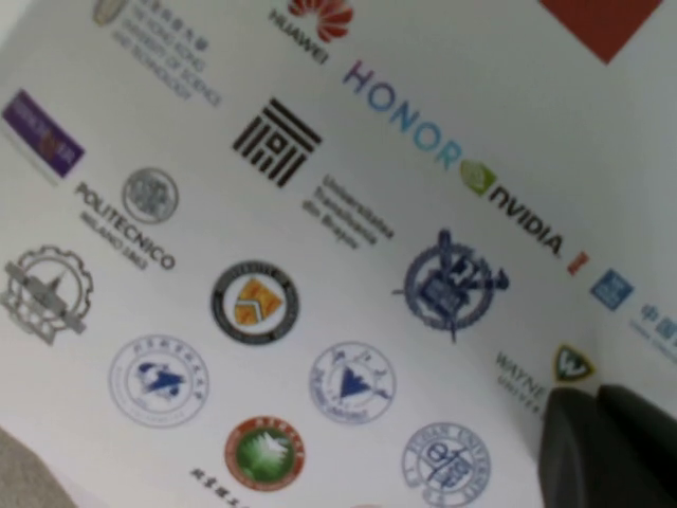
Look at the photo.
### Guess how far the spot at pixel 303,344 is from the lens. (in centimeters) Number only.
13.1

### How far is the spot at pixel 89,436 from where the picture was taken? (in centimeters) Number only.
13.8

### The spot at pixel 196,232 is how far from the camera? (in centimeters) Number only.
13.2

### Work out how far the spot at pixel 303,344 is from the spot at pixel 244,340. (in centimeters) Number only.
1.2

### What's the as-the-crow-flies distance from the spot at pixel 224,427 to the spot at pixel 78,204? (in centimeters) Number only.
5.5

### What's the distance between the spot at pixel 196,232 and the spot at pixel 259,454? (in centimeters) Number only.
4.8

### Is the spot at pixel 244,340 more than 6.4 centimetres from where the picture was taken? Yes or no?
yes

